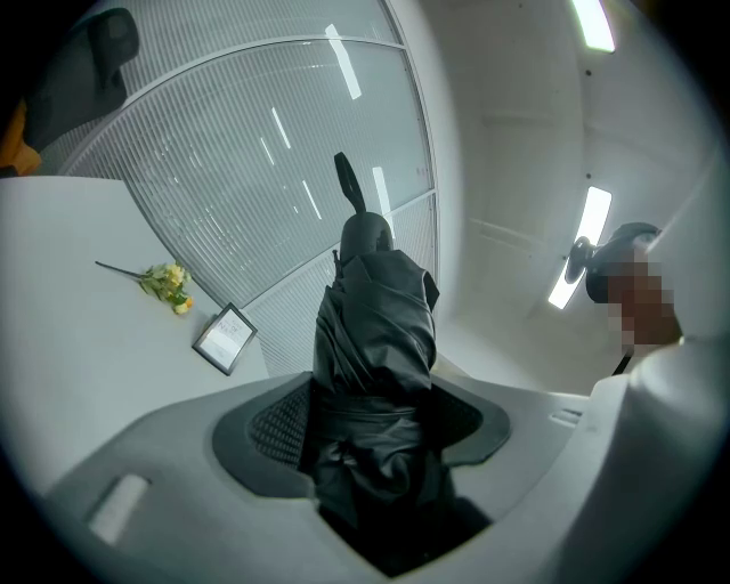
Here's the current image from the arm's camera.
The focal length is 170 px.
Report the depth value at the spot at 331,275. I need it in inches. 41.3 inches.
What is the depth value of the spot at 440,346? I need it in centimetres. 261.8 centimetres.
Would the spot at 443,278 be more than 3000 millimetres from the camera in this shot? No.
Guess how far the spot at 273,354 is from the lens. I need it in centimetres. 101.8 centimetres.
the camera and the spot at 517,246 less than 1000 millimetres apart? No.
